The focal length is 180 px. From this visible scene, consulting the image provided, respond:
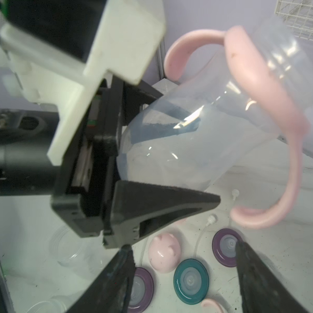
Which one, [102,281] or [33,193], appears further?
[33,193]

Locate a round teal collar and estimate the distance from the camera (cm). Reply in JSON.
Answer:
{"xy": [190, 281], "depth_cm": 32.2}

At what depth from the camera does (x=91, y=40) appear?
0.07m

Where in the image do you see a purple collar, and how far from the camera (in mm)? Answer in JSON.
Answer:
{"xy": [226, 248], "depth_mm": 348}

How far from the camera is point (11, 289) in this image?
40.4 cm

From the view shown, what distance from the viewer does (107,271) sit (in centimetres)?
7.9

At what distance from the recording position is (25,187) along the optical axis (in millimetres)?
124

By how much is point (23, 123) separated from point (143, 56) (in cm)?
9.2

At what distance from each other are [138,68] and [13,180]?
10.2cm

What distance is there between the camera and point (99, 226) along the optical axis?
121 mm

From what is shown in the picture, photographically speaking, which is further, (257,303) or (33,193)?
(33,193)

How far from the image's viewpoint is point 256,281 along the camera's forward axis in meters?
0.07

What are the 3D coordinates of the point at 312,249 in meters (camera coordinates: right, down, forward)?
(0.327, 0.184, 0.327)

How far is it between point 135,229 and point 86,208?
1.18 inches

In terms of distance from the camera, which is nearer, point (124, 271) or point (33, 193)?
point (124, 271)

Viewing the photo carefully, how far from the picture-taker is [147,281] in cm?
34.3

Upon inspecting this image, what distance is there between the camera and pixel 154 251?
0.35m

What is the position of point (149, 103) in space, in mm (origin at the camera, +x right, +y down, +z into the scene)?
(-5, -43, 153)

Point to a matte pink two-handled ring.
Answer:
(268, 89)

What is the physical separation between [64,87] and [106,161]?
4.5 centimetres

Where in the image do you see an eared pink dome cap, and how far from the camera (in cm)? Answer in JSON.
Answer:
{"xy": [164, 254], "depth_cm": 33.9}
